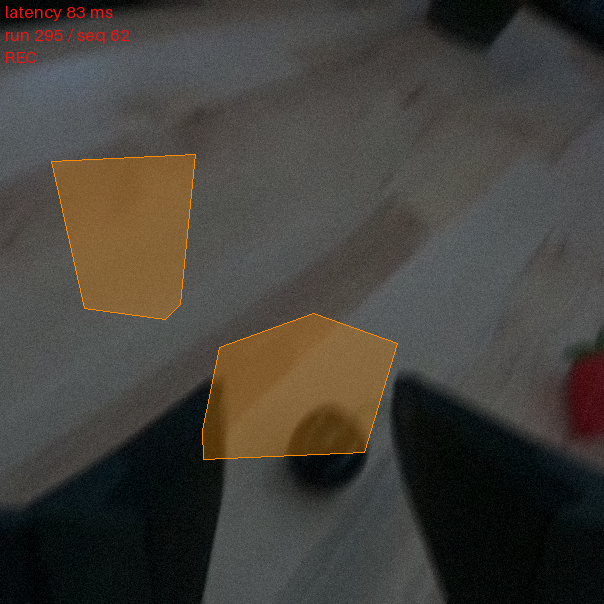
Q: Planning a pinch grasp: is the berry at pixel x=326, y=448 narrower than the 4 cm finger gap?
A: yep
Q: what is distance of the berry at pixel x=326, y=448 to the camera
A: about 16.6 cm
